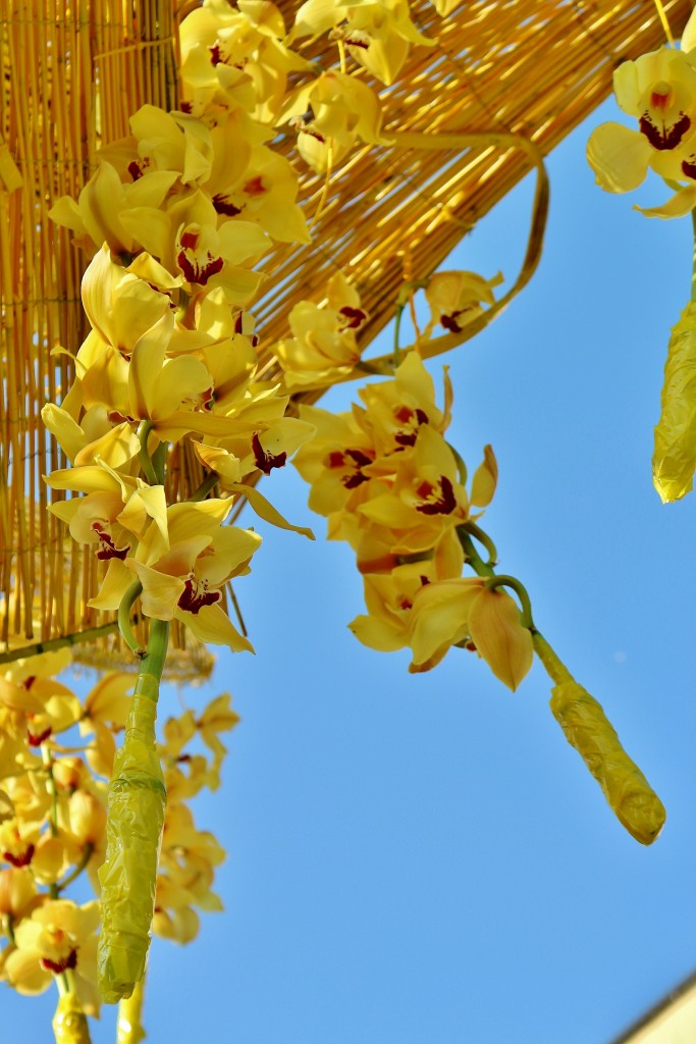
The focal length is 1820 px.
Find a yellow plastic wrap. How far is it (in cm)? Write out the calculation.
Position in the image: (131, 856)
Opposite edges: (115, 1002), (144, 697)
Apparent size = √((144 - 115)² + (1002 - 697)²) = 306 px
Actual size ≈ 13.6 cm
Depth = focal length · actual size / apparent size = 1820 · 13.6 / 306 = 80.9 cm
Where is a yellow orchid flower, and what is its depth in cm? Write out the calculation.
Position in the image: (186, 570)
Opposite edges: (95, 608), (250, 530)
Apparent size = √((250 - 95)² + (608 - 530)²) = 174 px
Actual size ≈ 8.6 cm
Depth = focal length · actual size / apparent size = 1820 · 8.6 / 174 = 90.0 cm
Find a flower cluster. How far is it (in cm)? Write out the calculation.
Position in the image: (410, 524)
Opposite edges: (360, 393), (514, 687)
Apparent size = √((514 - 360)² + (687 - 393)²) = 332 px
Actual size ≈ 21.3 cm
Depth = focal length · actual size / apparent size = 1820 · 21.3 / 332 = 116.8 cm
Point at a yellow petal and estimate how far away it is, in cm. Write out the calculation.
Position in the image: (501, 636)
Opposite edges: (483, 589), (519, 683)
Apparent size = √((519 - 483)² + (683 - 589)²) = 101 px
Actual size ≈ 5.6 cm
Depth = focal length · actual size / apparent size = 1820 · 5.6 / 101 = 100.9 cm
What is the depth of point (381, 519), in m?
1.167
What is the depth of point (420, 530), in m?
1.172
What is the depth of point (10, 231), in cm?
110.5
